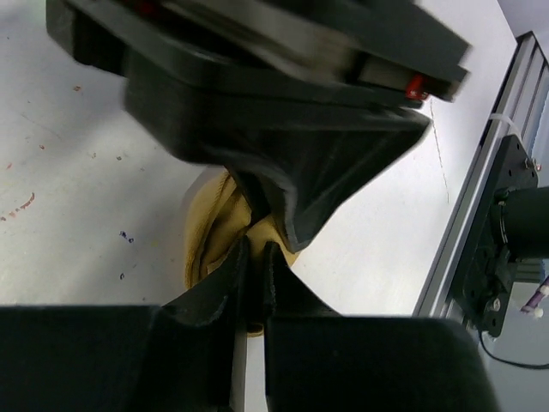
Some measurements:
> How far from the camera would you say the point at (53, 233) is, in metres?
The depth is 0.125 metres.
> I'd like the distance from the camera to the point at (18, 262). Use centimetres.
I'd estimate 11.8 centimetres.
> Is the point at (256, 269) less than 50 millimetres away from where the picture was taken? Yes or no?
No
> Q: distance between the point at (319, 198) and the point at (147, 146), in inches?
approx 3.1 inches
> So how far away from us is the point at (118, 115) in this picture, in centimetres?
Roughly 14.3 centimetres.
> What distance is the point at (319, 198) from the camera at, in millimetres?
The depth is 125 millimetres.
